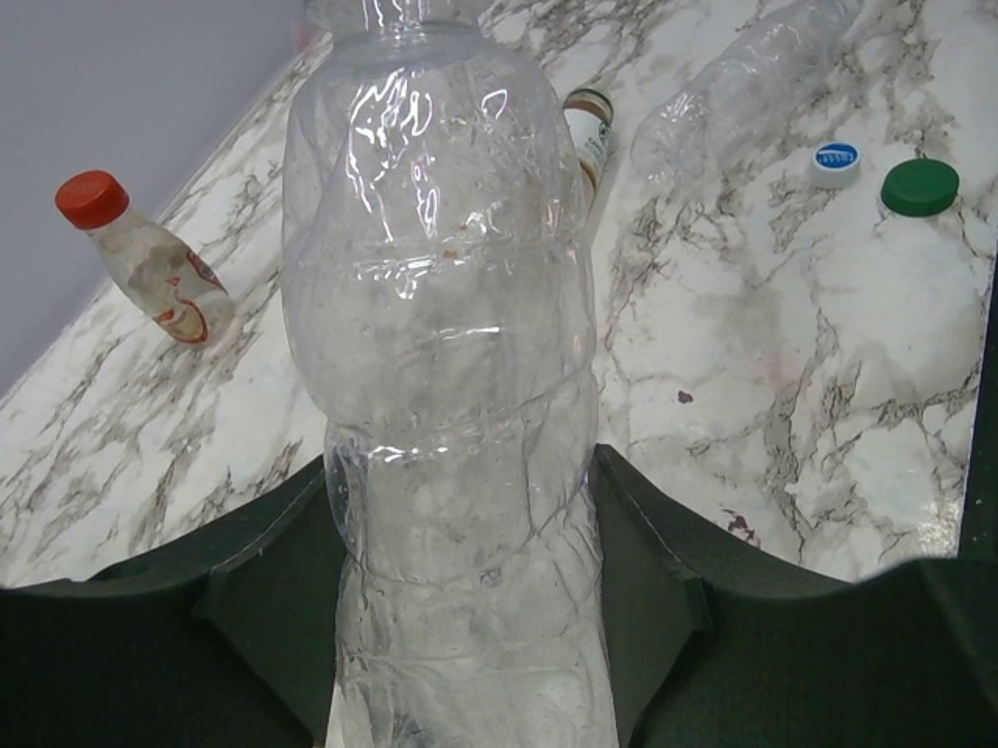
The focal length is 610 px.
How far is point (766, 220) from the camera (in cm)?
40.8
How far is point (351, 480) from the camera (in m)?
0.12
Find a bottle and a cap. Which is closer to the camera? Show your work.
Bottle: pixel (158, 271), depth ≈ 45.5 cm
Cap: pixel (91, 198), depth ≈ 39.4 cm
Compare the depths: 39.4 < 45.5
Answer: cap
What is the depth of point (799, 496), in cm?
31.0
